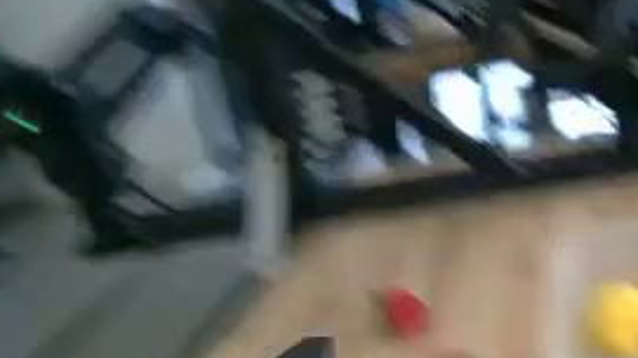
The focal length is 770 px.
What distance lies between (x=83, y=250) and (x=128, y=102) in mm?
189

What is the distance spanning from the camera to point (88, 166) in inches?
35.82

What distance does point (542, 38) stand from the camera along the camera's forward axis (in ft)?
1.903

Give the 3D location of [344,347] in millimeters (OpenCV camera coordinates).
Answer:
(20, 124, 565)

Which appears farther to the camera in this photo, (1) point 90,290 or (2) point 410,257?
(1) point 90,290

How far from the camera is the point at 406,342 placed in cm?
54.1

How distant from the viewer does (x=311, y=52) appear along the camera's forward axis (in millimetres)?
794

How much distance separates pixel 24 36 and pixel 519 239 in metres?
3.362

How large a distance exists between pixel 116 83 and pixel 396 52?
3.697ft

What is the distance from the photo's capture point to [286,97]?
31.96 inches

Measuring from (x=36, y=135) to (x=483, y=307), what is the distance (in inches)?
22.71

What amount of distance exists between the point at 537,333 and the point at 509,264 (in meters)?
0.123

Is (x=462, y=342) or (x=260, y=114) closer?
(x=462, y=342)

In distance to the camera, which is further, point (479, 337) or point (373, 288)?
point (373, 288)

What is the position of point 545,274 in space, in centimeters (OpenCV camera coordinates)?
(17.8, 7.4, 58.2)

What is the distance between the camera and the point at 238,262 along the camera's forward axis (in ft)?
2.700

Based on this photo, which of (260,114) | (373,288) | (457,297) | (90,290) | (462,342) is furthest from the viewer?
(90,290)

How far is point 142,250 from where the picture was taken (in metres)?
0.940

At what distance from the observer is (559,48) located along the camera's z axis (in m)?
0.574

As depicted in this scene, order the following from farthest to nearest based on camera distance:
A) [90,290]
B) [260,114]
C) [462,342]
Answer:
1. [90,290]
2. [260,114]
3. [462,342]

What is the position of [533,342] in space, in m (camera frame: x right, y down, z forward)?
(0.142, 0.108, 0.490)

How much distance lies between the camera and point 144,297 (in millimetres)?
805

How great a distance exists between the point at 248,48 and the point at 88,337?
1.045ft
